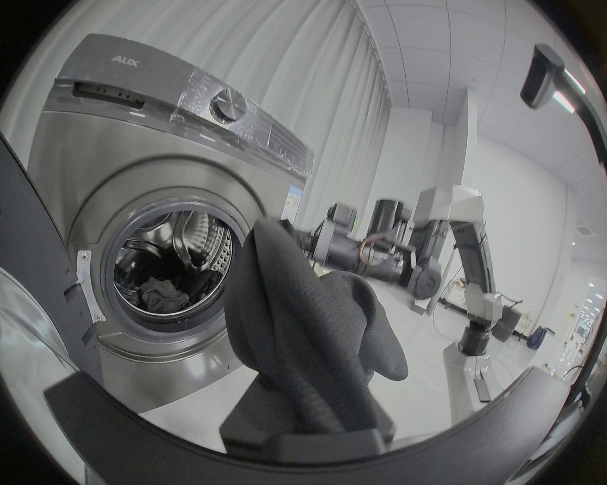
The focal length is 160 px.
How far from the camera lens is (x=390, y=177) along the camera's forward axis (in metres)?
2.256

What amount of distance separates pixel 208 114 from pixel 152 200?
160 mm

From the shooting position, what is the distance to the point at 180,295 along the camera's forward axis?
386 millimetres

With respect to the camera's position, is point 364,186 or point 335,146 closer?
point 335,146

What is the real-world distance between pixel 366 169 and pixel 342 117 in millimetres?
978

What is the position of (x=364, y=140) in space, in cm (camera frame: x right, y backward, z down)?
(72.6, -164.6, -118.4)

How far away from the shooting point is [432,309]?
1523 millimetres

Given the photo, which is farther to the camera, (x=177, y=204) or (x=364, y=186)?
(x=364, y=186)

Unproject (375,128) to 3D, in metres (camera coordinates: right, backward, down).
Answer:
(0.965, -1.790, -1.503)

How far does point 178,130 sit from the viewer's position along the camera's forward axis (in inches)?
6.85

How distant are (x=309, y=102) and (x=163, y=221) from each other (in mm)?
1032

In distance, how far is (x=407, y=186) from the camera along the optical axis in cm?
214.1

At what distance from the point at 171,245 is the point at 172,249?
0.016 metres

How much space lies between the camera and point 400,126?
2052mm

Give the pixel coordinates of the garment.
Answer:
[304, 316]

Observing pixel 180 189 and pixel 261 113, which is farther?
pixel 261 113

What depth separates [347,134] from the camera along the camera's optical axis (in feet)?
4.323

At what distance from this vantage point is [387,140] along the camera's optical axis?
7.203 ft
